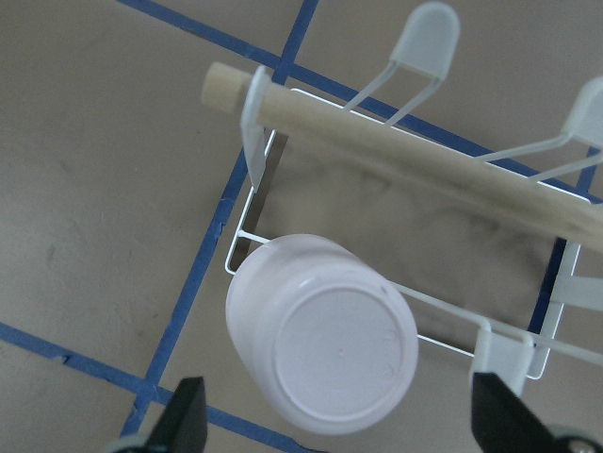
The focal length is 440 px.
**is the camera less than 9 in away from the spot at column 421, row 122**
nope

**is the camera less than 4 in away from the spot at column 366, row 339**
nope

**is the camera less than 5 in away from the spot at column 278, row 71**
nope

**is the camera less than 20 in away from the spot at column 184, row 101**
yep

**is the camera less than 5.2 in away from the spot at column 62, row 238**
nope

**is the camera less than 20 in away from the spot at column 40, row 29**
yep

